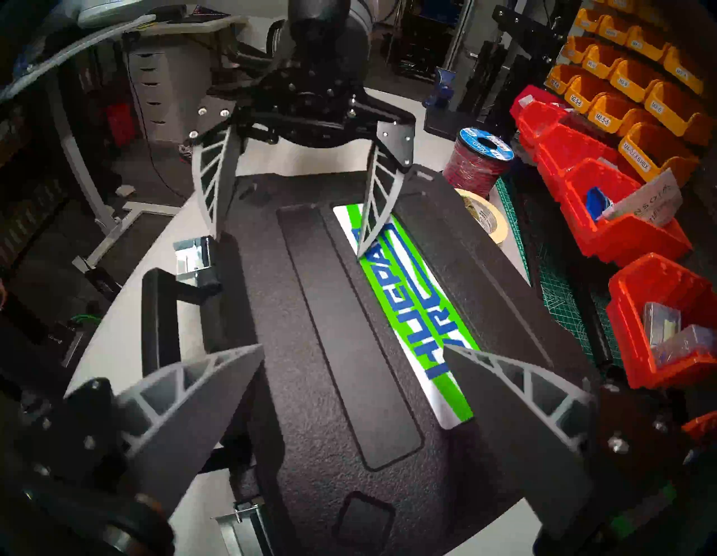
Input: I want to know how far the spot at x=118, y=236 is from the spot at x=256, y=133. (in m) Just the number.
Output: 1.603
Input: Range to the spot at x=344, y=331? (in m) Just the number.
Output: 0.139
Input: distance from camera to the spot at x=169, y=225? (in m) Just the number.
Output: 0.301
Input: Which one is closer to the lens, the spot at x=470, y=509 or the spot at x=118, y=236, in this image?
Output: spot at x=470, y=509
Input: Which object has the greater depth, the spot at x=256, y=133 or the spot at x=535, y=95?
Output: spot at x=535, y=95
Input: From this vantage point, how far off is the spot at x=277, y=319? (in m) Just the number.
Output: 0.137
